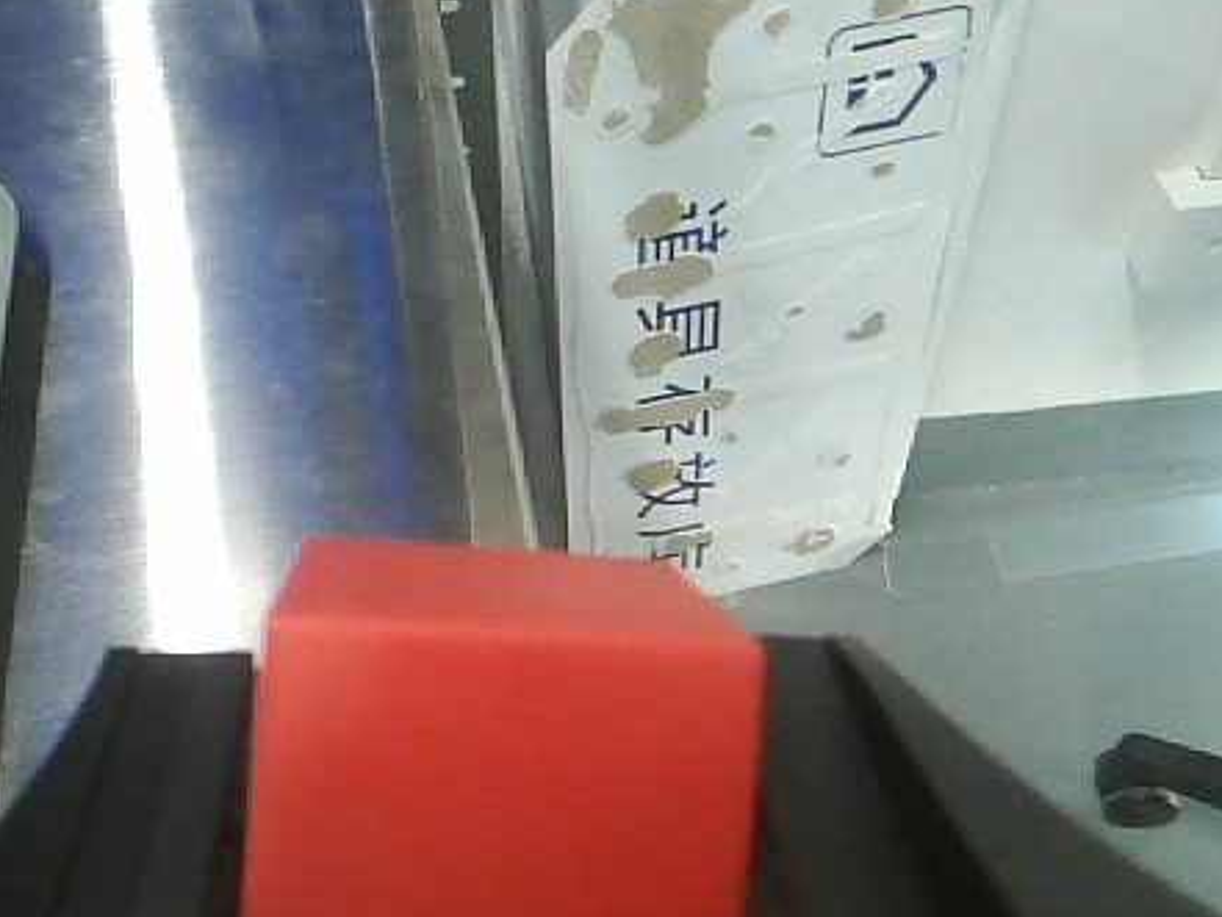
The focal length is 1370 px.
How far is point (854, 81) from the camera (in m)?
0.868
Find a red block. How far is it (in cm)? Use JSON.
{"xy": [508, 741], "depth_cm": 8.9}
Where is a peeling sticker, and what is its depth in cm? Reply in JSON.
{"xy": [674, 23], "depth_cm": 81.3}
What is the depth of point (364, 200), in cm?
41.4
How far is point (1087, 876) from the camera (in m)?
0.079
